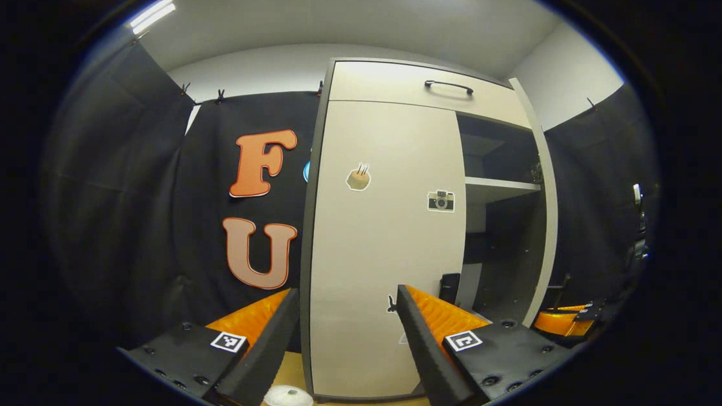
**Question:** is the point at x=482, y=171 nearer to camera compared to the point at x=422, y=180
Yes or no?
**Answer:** no

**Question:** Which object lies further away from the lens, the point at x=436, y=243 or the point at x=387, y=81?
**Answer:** That's the point at x=387, y=81.

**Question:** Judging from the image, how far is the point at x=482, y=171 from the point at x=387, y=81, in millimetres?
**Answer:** Roughly 484 millimetres.

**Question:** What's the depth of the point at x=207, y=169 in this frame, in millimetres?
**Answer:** Around 694 millimetres.

